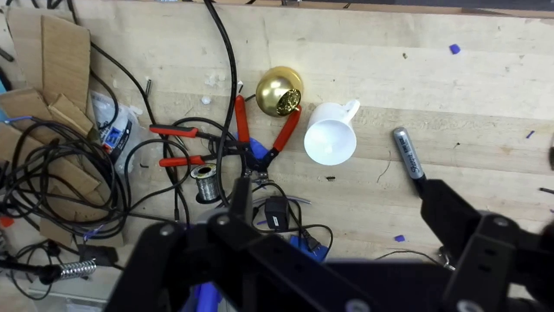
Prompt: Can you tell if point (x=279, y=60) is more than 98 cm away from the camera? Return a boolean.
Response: false

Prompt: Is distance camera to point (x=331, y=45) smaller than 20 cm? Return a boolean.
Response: false

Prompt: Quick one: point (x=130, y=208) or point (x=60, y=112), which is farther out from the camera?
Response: point (x=130, y=208)

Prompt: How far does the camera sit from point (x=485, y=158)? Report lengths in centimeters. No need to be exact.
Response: 51

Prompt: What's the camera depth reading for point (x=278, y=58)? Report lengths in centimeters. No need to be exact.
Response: 48

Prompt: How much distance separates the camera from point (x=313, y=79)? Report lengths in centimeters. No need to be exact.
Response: 49

